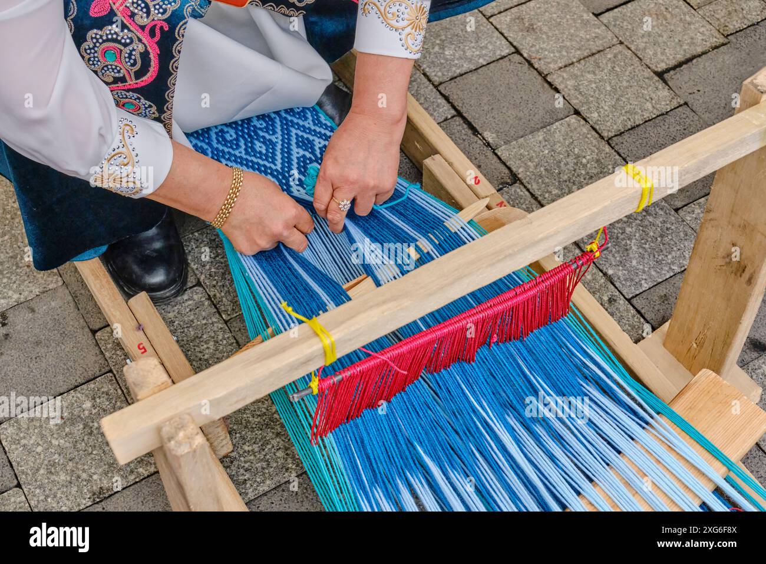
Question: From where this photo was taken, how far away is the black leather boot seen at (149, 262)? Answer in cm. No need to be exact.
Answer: 149 centimetres

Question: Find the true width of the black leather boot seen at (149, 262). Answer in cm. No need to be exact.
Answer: 9 centimetres

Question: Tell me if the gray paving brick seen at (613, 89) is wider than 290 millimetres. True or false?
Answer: false

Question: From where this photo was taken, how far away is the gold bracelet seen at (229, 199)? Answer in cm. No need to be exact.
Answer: 128 centimetres

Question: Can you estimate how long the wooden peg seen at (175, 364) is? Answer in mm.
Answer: 197 millimetres

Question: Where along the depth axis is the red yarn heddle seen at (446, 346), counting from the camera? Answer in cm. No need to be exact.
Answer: 116 centimetres

